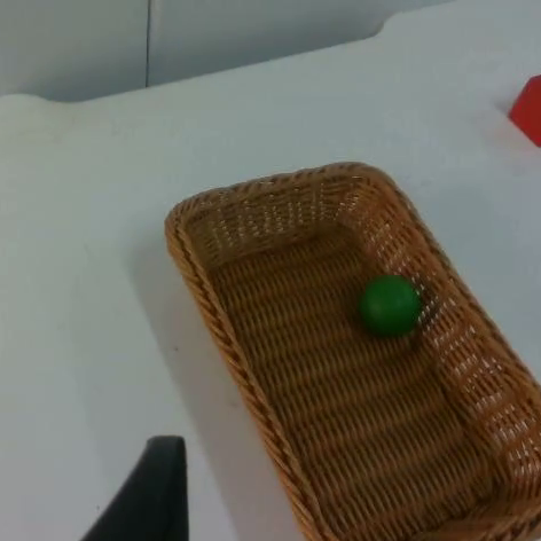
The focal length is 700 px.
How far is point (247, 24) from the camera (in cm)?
74.9
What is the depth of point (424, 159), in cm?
67.5
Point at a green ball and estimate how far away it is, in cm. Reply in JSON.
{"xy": [390, 306], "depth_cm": 51.4}
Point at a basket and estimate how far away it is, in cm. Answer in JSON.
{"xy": [418, 440], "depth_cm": 48.7}
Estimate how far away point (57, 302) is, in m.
0.540
